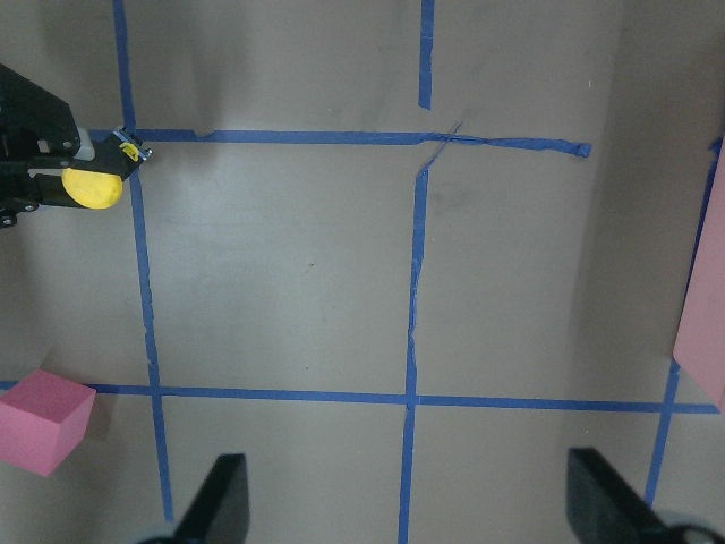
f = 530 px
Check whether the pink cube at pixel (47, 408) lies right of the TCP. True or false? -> false
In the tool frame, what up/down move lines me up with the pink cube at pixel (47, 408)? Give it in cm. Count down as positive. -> 9.2
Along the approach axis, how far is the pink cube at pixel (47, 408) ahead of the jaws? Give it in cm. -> 29.1
